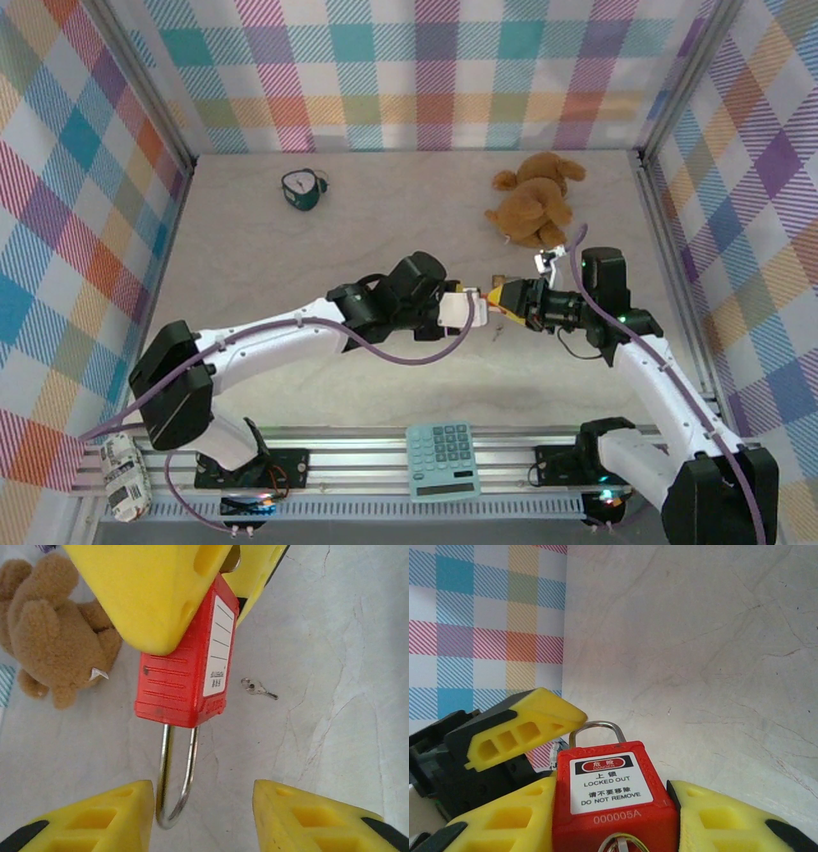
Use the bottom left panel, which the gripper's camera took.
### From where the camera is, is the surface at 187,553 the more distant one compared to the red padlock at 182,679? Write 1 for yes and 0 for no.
0

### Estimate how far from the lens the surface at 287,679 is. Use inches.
9.8 inches

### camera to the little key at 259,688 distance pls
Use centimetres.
26.0 centimetres

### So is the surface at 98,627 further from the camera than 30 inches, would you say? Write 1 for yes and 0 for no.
0

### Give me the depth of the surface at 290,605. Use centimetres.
26.5 centimetres

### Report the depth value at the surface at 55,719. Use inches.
16.3 inches

